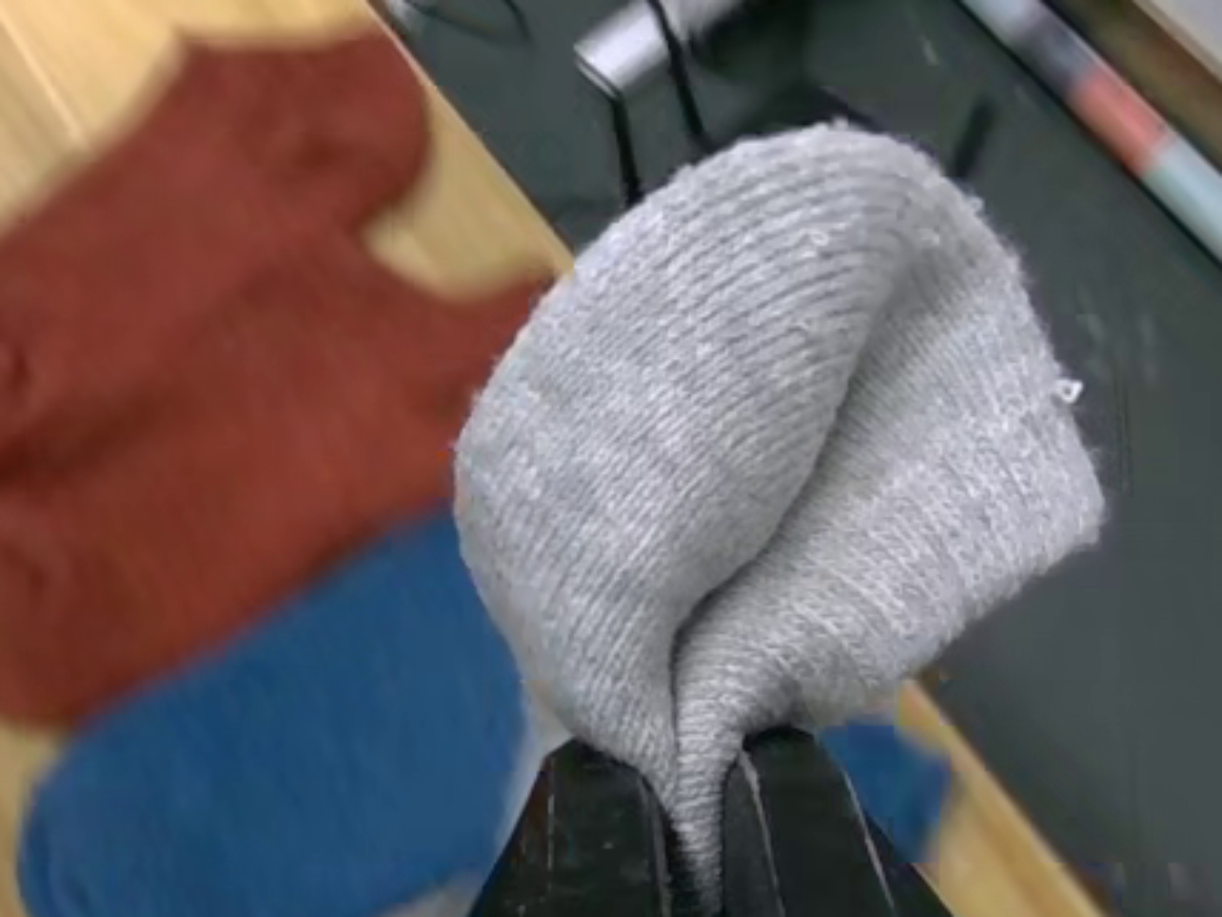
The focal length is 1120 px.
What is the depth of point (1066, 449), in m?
0.099
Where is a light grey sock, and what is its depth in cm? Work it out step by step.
Pixel: (789, 449)
Edges: (555, 709), (987, 226)
Span in pixels = √((987 - 555)² + (709 - 226)²) = 648 px
True span ≈ 5.3 cm
Depth = focal length × true span / span in pixels = 1120 × 5.3 / 648 = 9.2 cm
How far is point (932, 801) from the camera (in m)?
0.260
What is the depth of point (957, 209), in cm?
8.9
